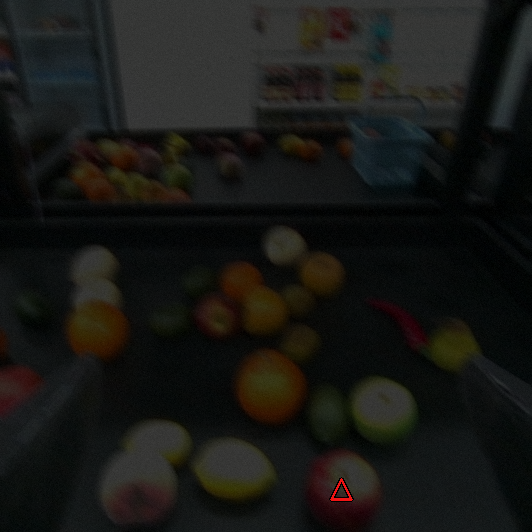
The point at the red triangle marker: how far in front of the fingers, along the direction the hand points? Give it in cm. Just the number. 21.4
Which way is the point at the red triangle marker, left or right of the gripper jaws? right
